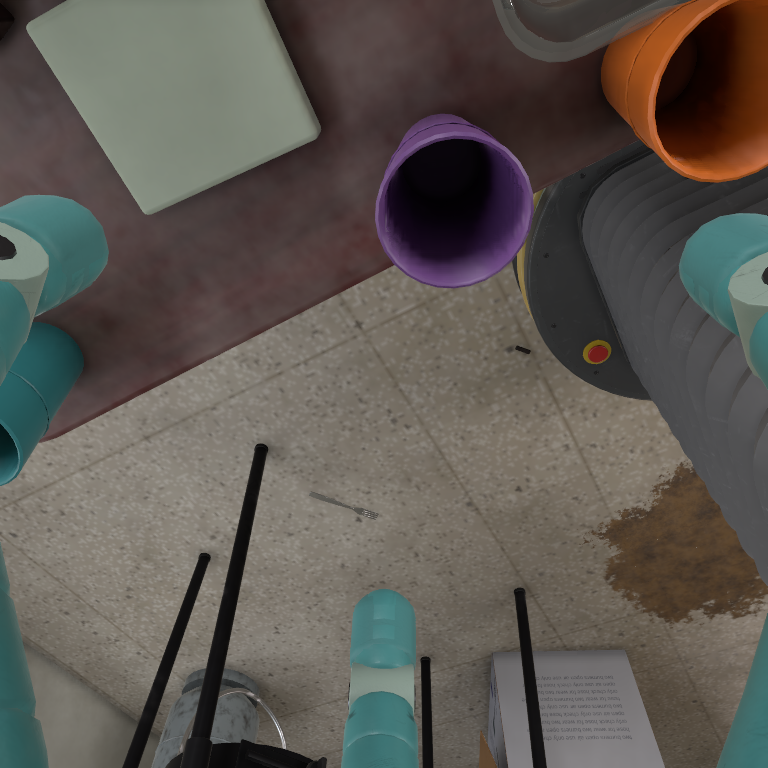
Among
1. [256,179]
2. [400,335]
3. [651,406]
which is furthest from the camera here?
[651,406]

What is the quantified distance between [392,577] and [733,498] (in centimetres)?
124.3

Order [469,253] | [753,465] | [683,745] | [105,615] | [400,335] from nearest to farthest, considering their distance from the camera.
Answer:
1. [469,253]
2. [753,465]
3. [400,335]
4. [105,615]
5. [683,745]

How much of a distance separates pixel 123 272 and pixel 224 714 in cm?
186.1

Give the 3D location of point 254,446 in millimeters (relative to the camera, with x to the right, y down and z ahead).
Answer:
(-321, 155, 1493)

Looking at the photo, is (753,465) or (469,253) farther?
(753,465)

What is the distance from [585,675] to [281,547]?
1.020 meters

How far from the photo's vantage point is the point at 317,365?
4.460ft

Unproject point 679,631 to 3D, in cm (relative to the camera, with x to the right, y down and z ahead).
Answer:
(91.2, 76.4, 185.7)

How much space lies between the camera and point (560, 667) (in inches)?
73.90

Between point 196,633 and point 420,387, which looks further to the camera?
point 196,633

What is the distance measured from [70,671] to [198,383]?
134.5 cm

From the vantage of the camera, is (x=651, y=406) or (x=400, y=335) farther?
(x=651, y=406)

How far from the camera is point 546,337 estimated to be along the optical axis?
1.026m

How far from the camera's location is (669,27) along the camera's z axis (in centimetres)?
26.3

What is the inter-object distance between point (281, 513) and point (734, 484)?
48.48 inches

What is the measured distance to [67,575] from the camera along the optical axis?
177.8cm

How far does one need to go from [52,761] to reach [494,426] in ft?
5.773

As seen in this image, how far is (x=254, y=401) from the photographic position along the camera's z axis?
141.8 cm

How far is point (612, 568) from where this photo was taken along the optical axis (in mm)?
1706

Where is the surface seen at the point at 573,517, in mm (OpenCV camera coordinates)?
(504, 355, 1601)

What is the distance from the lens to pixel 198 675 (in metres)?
2.011

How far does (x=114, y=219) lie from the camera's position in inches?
16.02
